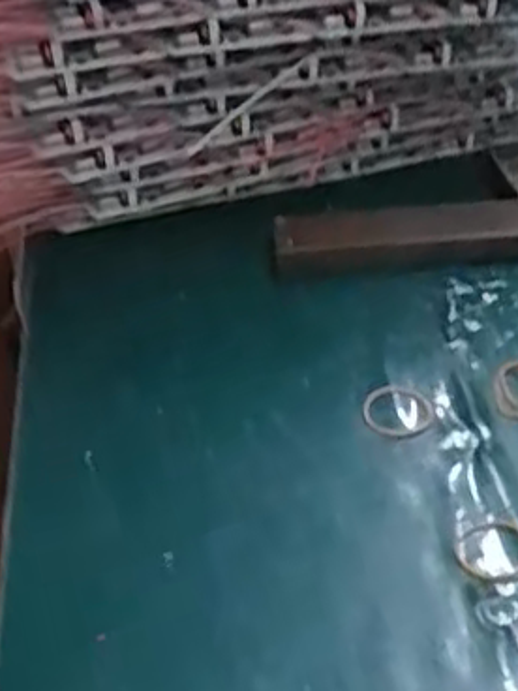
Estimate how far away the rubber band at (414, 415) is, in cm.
51.5
